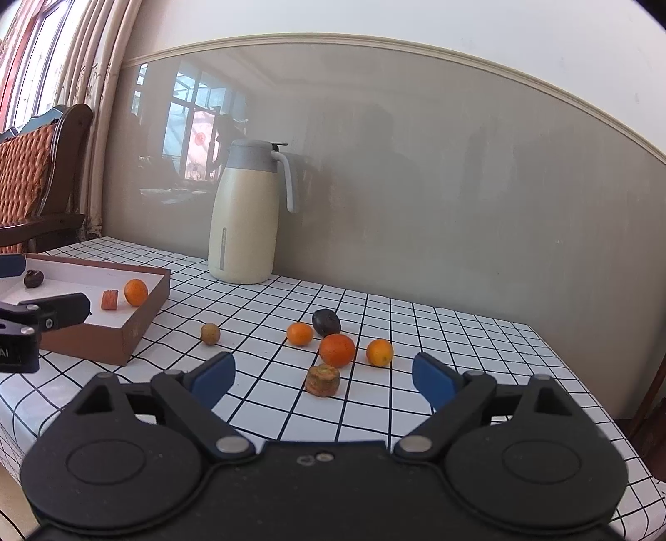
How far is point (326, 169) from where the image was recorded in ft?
2.047

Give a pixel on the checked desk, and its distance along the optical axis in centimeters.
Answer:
[437,325], 53.6 centimeters

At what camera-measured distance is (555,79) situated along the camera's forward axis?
464 millimetres

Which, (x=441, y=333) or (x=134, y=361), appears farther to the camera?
(x=441, y=333)

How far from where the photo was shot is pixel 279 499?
0.043 metres

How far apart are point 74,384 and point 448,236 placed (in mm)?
665

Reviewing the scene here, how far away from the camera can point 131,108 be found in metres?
0.672

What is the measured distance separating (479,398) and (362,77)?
67.6 cm

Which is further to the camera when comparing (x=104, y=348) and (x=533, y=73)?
(x=533, y=73)

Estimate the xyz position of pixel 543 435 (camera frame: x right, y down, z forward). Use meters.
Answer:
(0.050, 0.035, 0.052)

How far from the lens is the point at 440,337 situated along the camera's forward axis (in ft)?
1.599

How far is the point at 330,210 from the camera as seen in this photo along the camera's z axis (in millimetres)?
644

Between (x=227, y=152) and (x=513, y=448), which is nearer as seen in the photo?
(x=513, y=448)

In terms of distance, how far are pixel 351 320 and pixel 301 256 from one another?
0.233 m

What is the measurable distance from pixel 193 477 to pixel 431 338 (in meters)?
0.477

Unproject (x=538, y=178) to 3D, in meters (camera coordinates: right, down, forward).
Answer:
(0.463, -0.228, 0.533)

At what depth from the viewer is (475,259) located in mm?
606

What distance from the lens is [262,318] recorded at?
458mm
